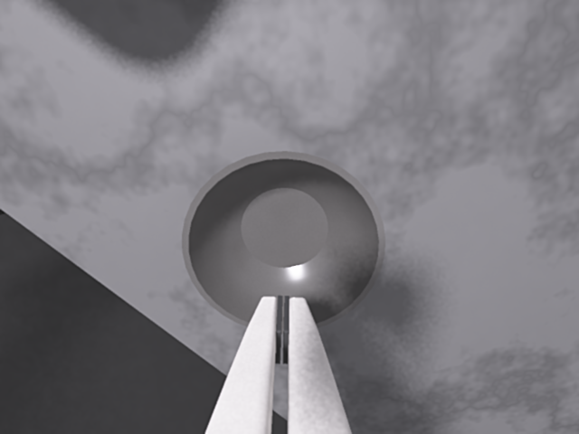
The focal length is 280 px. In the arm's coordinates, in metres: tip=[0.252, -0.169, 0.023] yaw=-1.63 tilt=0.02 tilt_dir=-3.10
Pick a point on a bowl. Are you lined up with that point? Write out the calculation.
Bowl: at (283, 237)
Going straight down, the gripper lands at: (285, 241)
Error right in the picture ~ -0.001 m
Error up in the picture ~ 0.003 m
Picture right, in the arm's axes = (cos(yaw), sin(yaw)) = (cos(-1.63), sin(-1.63)) = (-0.059, -0.998)
Picture up, in the arm's axes = (-sin(yaw), cos(yaw)) = (0.998, -0.059)
Move = error right * picture right + error up * picture up = -0.001 * (-0.059, -0.998) + 0.003 * (0.998, -0.059) = (0.003, 0.001) m
Target = tip + move = (0.252, -0.169) + (0.003, 0.001) = (0.255, -0.168) m
Distance to move = sqrt(0.003**2 + 0.001**2) = 0.003 m
Lined up (within 0.02 m)? 0.003 < 0.02, so yes
